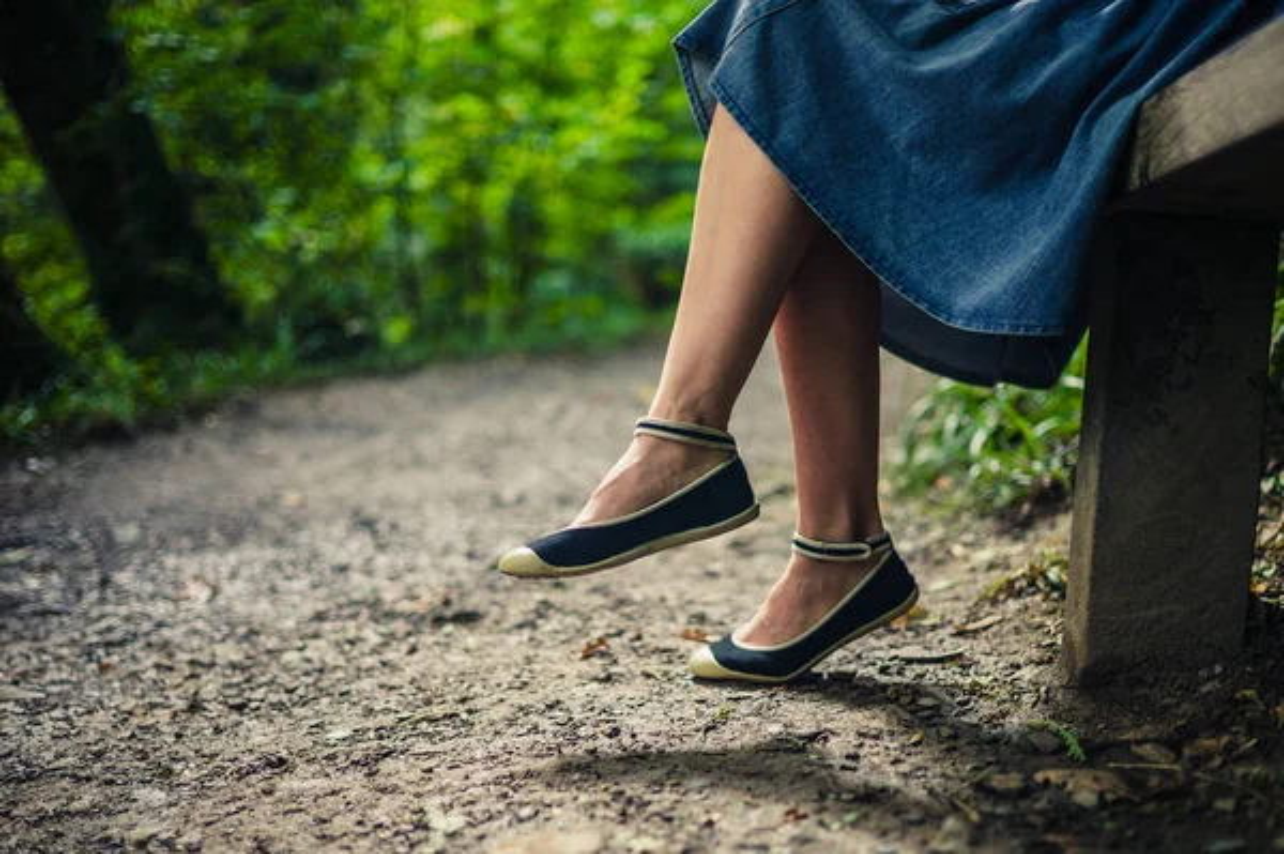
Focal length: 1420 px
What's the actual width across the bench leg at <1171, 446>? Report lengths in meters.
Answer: 0.159 m
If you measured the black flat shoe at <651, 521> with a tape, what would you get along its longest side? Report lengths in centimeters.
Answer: 23.8 cm
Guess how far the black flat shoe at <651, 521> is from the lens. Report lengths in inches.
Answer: 51.6 in
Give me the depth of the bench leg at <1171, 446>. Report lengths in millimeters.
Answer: 1247 mm
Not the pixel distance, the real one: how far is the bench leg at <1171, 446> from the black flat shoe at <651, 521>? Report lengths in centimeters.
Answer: 46.5 cm
